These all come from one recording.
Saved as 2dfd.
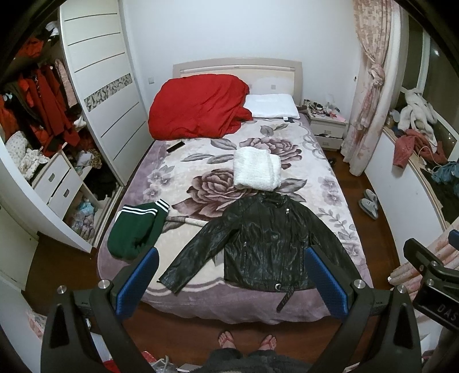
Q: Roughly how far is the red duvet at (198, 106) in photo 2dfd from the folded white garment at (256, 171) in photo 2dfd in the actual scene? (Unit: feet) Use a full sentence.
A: Measured in 3D, the distance from the red duvet at (198, 106) in photo 2dfd to the folded white garment at (256, 171) in photo 2dfd is 2.8 ft.
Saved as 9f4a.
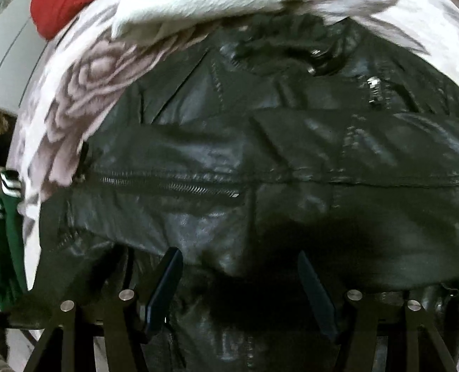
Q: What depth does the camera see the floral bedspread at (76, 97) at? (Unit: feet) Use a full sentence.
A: Along the camera's viewing axis, the floral bedspread at (76, 97) is 0.8 ft out.
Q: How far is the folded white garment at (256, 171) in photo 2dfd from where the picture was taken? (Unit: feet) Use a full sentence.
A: The image puts the folded white garment at (256, 171) in photo 2dfd at a depth of 3.1 ft.
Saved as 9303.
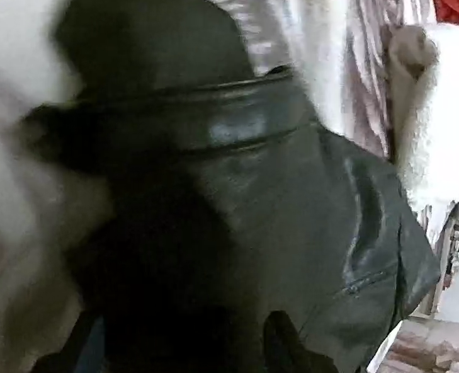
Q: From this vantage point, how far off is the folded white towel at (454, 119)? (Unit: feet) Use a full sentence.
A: The folded white towel at (454, 119) is at a depth of 1.6 ft.
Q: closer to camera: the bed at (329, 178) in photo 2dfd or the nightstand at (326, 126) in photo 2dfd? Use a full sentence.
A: Between the nightstand at (326, 126) in photo 2dfd and the bed at (329, 178) in photo 2dfd, the nearer to the camera turns out to be the bed.
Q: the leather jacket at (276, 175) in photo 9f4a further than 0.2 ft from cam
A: Yes.
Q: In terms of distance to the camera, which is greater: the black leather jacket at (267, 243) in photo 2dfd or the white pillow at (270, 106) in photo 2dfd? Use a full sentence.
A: When the black leather jacket at (267, 243) in photo 2dfd and the white pillow at (270, 106) in photo 2dfd are compared by camera distance, the farther is the white pillow.
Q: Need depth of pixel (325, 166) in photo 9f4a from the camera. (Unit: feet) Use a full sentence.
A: Pixel (325, 166) in photo 9f4a has a depth from the camera of 0.4 ft.
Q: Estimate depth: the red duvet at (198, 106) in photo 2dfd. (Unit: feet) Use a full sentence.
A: The estimated depth of the red duvet at (198, 106) in photo 2dfd from the camera is 4.4 ft.
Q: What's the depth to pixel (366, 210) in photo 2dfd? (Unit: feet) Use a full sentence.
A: Along the camera's viewing axis, pixel (366, 210) in photo 2dfd is 4.3 ft out.
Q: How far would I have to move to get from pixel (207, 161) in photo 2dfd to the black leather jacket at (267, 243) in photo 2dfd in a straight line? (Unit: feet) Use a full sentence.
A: The distance separating pixel (207, 161) in photo 2dfd and the black leather jacket at (267, 243) in photo 2dfd is roughly 2.3 ft.
